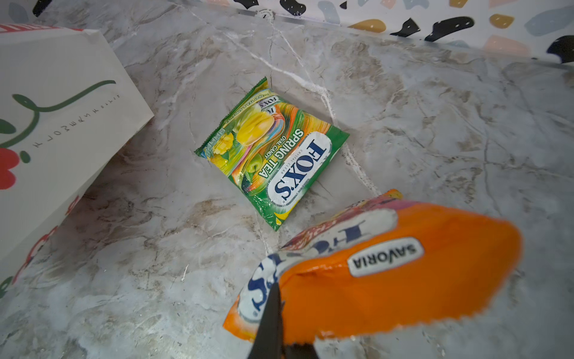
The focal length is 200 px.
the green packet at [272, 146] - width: 14.1 centimetres
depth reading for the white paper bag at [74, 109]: 20.4 centimetres
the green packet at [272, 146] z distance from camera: 24.1 centimetres
